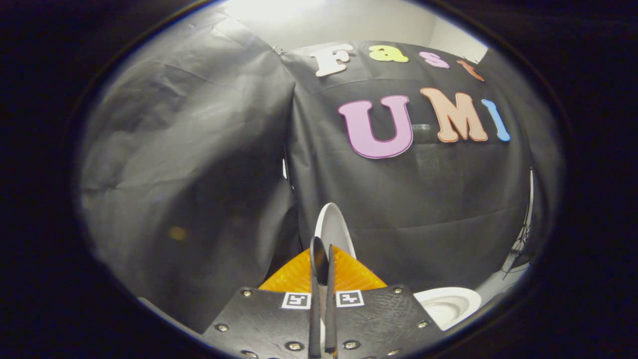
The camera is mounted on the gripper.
Question: Estimate the distance between the camera and the point at (345, 127). Give it in millimetres. No need to be exact.
Answer: From the look of it, the point at (345, 127) is 703 mm from the camera.

Question: Tell me the distance between the camera and the point at (371, 269). Give it in millimetres. No need to be exact.
Answer: The point at (371, 269) sits 644 mm from the camera.

Question: Give the depth of the point at (347, 177) relative to the camera. Give it in millimetres. No need to be exact.
Answer: From the viewpoint of this photo, the point at (347, 177) is 699 mm away.

Question: The point at (413, 106) — depth? Give it in millimetres. No need to be exact.
Answer: Looking through the camera, the point at (413, 106) is about 591 mm away.

